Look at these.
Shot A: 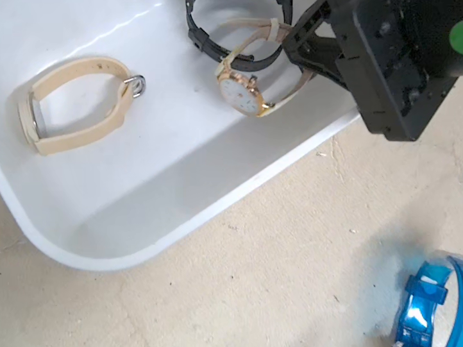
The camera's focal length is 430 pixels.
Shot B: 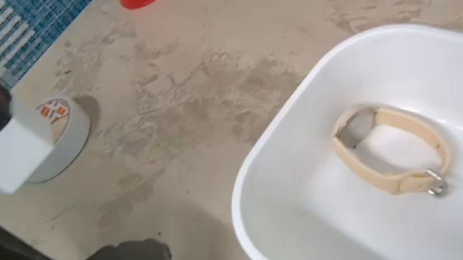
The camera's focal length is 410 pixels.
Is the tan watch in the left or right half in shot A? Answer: left
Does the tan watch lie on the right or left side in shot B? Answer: right
